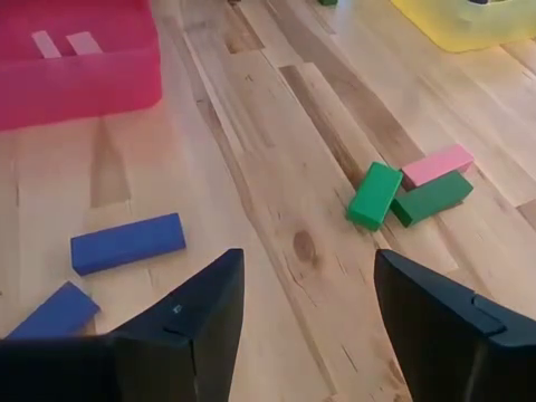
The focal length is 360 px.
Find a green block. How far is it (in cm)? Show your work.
Pixel: (367, 210)
Edges: (358, 188), (389, 202)
Size in pixels = sqrt((389 - 358)**2 + (202 - 188)**2) = 34 px
Real size ~ 2.8 cm
Depth = focal length * real size / size in pixels = 360 * 2.8 / 34 = 29.6 cm
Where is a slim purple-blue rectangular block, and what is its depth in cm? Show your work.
Pixel: (139, 240)
Edges: (72, 258), (181, 229)
Size in pixels = sqrt((181 - 72)**2 + (258 - 229)**2) = 113 px
Real size ~ 7.5 cm
Depth = focal length * real size / size in pixels = 360 * 7.5 / 113 = 23.9 cm
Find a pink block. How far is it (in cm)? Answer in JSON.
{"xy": [451, 160], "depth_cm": 33.4}
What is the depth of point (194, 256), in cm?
27.1
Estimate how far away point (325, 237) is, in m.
0.29
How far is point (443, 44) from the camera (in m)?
0.47
